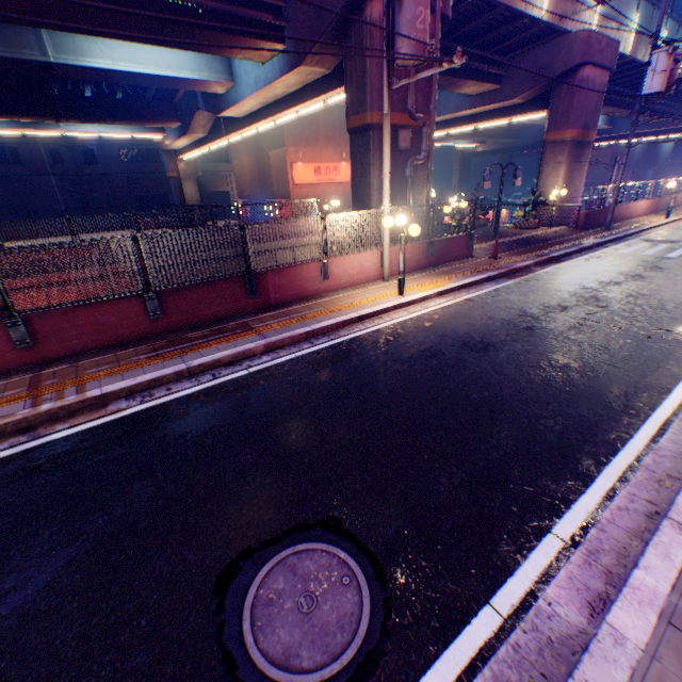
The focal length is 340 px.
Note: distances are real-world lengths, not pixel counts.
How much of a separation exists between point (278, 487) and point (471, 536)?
6.89 feet

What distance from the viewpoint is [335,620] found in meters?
2.71

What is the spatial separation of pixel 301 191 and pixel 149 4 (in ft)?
61.0

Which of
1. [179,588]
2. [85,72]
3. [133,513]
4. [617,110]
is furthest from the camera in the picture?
[617,110]

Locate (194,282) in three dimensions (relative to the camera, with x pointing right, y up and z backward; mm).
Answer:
(-3355, 1330, -7809)

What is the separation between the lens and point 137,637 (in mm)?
2672

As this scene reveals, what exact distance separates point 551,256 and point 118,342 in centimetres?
1507

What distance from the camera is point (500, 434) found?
4594mm

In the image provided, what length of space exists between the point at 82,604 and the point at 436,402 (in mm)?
4608

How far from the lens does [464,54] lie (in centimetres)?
1770

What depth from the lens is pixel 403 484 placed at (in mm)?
3908

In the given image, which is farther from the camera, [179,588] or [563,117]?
[563,117]

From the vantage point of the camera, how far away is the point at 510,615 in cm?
268

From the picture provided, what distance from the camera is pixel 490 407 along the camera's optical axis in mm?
5141

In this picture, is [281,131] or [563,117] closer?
[563,117]

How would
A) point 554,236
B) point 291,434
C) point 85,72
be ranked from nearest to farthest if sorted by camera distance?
point 291,434 < point 85,72 < point 554,236

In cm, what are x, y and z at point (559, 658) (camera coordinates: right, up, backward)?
(155, -225, -242)

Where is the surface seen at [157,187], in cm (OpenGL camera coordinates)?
(-2343, 1963, -4347)

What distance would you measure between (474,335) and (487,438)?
3.52 m

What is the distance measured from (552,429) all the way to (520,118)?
79.8ft

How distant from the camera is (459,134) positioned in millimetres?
41906

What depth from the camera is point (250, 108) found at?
18.0 metres
